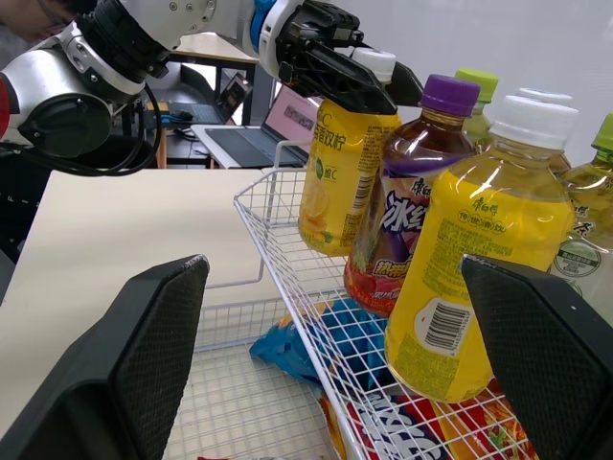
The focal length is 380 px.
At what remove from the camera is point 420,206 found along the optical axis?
0.21 meters

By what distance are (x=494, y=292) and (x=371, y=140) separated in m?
0.17

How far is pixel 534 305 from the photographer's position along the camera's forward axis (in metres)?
0.07

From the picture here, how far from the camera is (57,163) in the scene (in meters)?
0.32

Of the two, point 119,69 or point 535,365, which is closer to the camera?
point 535,365

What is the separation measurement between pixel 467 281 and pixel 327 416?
253 millimetres

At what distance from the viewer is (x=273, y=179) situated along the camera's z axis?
31.1cm

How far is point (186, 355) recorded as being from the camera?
0.08 metres

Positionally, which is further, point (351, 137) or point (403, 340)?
point (351, 137)

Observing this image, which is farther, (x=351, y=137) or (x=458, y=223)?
(x=351, y=137)

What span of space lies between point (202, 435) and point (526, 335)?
0.979ft

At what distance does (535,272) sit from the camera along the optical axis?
8.1cm

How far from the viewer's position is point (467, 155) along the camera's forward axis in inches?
7.82

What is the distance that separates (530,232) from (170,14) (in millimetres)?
274

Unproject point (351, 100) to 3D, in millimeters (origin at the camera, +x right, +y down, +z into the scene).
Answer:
(27, -82, 233)

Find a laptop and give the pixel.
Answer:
(287, 120)

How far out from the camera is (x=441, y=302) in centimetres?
17.1

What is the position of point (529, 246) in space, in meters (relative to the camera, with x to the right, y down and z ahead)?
(0.087, 0.006, 0.147)
